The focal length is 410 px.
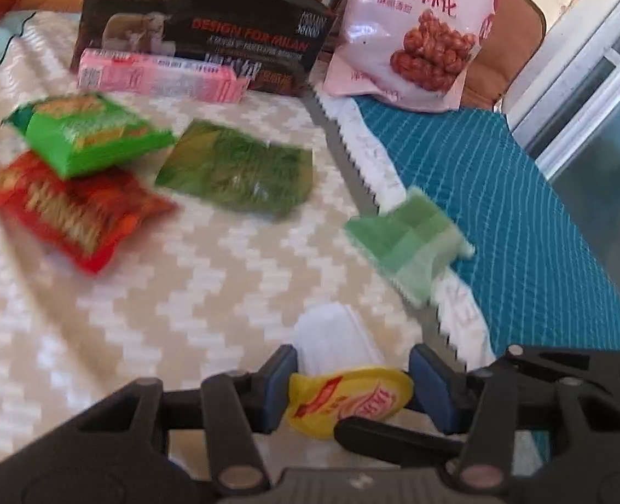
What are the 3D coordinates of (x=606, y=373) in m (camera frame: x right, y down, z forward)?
(0.134, 0.056, 0.144)

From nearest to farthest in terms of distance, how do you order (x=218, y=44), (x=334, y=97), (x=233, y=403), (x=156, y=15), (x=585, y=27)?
(x=233, y=403) < (x=156, y=15) < (x=218, y=44) < (x=334, y=97) < (x=585, y=27)

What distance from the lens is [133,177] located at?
0.20 metres

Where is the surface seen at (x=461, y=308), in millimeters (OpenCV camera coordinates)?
(92, 35, 236)

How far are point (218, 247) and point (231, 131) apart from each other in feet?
0.30

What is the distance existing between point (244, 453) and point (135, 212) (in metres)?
0.14

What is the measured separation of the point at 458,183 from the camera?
0.36 meters

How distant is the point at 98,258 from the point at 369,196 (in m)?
0.19

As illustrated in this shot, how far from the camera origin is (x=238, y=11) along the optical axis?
262 mm

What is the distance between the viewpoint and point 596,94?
1.619 feet

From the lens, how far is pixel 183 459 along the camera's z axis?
12.8cm

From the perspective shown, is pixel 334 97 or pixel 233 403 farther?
pixel 334 97

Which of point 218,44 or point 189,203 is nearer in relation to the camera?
point 189,203

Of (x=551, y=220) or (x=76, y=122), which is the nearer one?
(x=76, y=122)

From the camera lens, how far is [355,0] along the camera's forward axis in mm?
339

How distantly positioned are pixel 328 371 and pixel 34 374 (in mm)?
112

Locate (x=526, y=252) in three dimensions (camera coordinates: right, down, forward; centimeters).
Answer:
(19.4, 0.0, 32.9)

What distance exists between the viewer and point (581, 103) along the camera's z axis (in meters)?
0.55

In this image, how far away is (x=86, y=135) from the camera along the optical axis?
0.545 feet

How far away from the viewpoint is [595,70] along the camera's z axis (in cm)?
52.0

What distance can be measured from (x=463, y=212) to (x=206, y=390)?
279mm

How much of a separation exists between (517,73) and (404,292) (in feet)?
1.95

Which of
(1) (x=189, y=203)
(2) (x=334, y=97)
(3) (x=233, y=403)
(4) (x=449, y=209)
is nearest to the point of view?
(3) (x=233, y=403)
